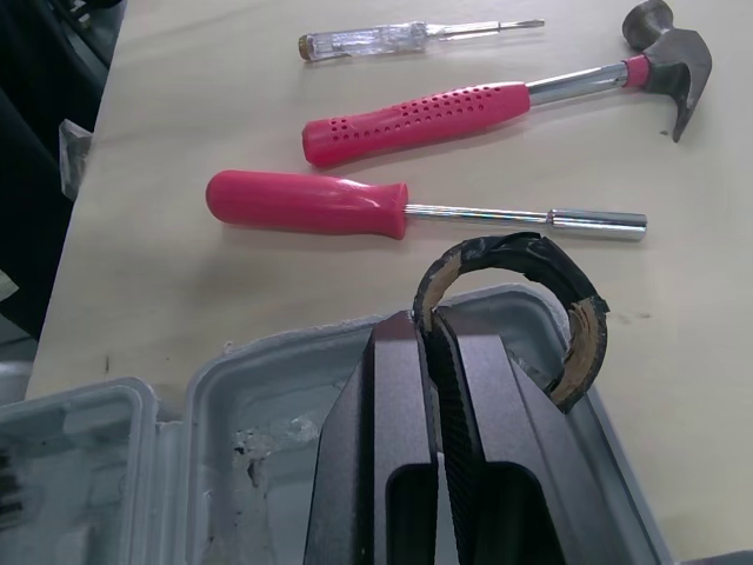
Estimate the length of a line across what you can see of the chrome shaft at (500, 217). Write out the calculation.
Real span ≈ 9.5 cm
Edge pixels: (405, 210), (646, 228)
Span in the image = √((646 - 405)² + (228 - 210)²) = 242 px
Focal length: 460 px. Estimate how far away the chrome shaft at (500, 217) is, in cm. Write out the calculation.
Distance from the camera = focal length × real span / span in the image = 460 × 9.5 / 242 = 18.1 cm
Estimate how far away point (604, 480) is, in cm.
12.3
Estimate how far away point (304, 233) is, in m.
0.21
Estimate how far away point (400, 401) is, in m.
0.07
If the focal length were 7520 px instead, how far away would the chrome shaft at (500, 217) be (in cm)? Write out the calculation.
Distance from the camera = focal length × real span / span in the image = 7520 × 9.5 / 242 = 295.2 cm
